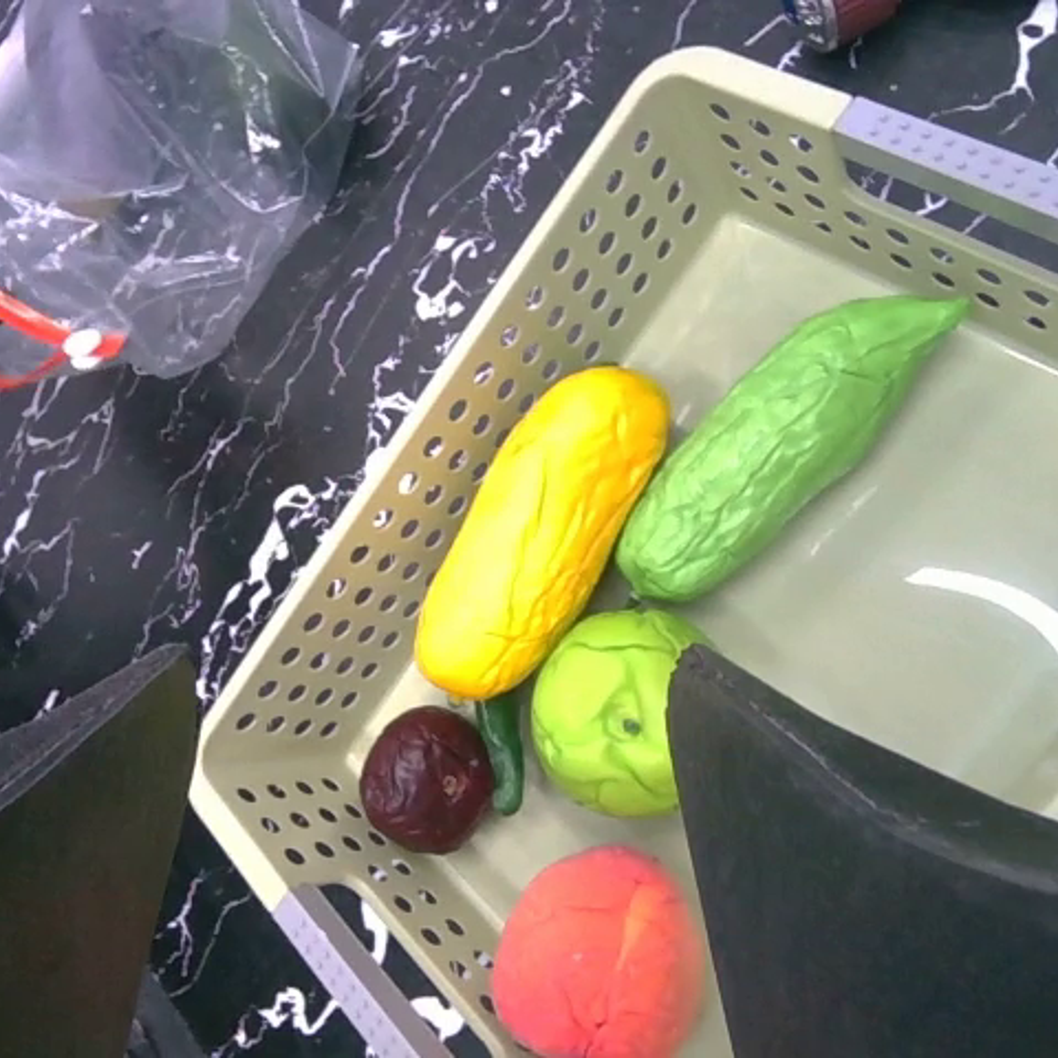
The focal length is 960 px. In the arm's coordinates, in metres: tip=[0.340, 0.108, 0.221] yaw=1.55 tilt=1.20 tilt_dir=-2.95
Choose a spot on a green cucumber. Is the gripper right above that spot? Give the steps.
Green cucumber: at (785, 430)
Where the gripper would land: (731, 734)
Offset right in the picture ~ 0.034 m
Offset up in the picture ~ 0.087 m
Picture right, in the arm's axes = (cos(yaw), sin(yaw)) = (cos(1.55), sin(1.55)) = (0.021, 1.000)
Picture up, in the arm's axes = (-sin(yaw), cos(yaw)) = (-1.000, 0.021)
Move = offset right * picture right + offset up * picture up = 0.034 * (0.021, 1.000) + 0.087 * (-1.000, 0.021) = (-0.086, 0.036) m
Target = tip + move = (0.340, 0.108) + (-0.086, 0.036) = (0.254, 0.144) m
Distance to move = sqrt((-0.086)**2 + 0.036**2) = 0.093 m
Lined up (within 0.02 m)? 0.093 >= 0.02, so no
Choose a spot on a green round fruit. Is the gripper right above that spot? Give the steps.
Green round fruit: at (620, 706)
Where the gripper would land: (731, 734)
Offset right in the picture ~ -0.017 m
Offset up in the picture ~ 0.006 m
Picture right, in the arm's axes = (cos(yaw), sin(yaw)) = (cos(1.55), sin(1.55)) = (0.021, 1.000)
Picture up, in the arm's axes = (-sin(yaw), cos(yaw)) = (-1.000, 0.021)
Move = offset right * picture right + offset up * picture up = -0.017 * (0.021, 1.000) + 0.006 * (-1.000, 0.021) = (-0.006, -0.017) m
Target = tip + move = (0.340, 0.108) + (-0.006, -0.017) = (0.334, 0.091) m
Distance to move = sqrt((-0.006)**2 + (-0.017)**2) = 0.018 m
Lined up (within 0.02 m)? 0.018 < 0.02, so yes
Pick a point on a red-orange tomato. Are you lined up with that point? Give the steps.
Red-orange tomato: at (598, 959)
Where the gripper would land: (731, 734)
Offset right in the picture ~ -0.032 m
Offset up in the picture ~ -0.065 m
Picture right, in the arm's axes = (cos(yaw), sin(yaw)) = (cos(1.55), sin(1.55)) = (0.021, 1.000)
Picture up, in the arm's axes = (-sin(yaw), cos(yaw)) = (-1.000, 0.021)
Move = offset right * picture right + offset up * picture up = -0.032 * (0.021, 1.000) + (-0.065) * (-1.000, 0.021) = (0.064, -0.033) m
Target = tip + move = (0.340, 0.108) + (0.064, -0.033) = (0.404, 0.075) m
Distance to move = sqrt(0.064**2 + (-0.033)**2) = 0.072 m
Lined up (within 0.02 m)? 0.072 >= 0.02, so no
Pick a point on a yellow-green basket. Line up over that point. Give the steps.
Yellow-green basket: at (378, 563)
Where the gripper would land: (731, 734)
Offset right in the picture ~ -0.105 m
Offset up in the picture ~ 0.062 m
Picture right, in the arm's axes = (cos(yaw), sin(yaw)) = (cos(1.55), sin(1.55)) = (0.021, 1.000)
Picture up, in the arm's axes = (-sin(yaw), cos(yaw)) = (-1.000, 0.021)
Move = offset right * picture right + offset up * picture up = -0.105 * (0.021, 1.000) + 0.062 * (-1.000, 0.021) = (-0.064, -0.104) m
Target = tip + move = (0.340, 0.108) + (-0.064, -0.104) = (0.276, 0.004) m
Distance to move = sqrt((-0.064)**2 + (-0.104)**2) = 0.122 m
Lined up already (within 0.02 m)? 0.122 >= 0.02, so no
